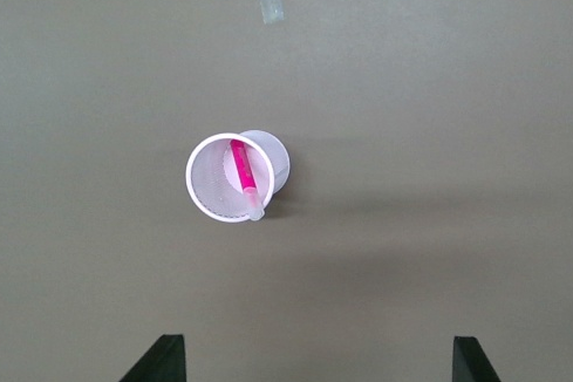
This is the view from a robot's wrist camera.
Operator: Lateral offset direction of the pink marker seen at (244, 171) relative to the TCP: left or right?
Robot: left
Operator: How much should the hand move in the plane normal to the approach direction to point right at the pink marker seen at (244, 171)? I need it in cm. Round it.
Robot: 10 left, then 4 up
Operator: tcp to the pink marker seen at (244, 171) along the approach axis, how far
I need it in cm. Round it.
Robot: 32
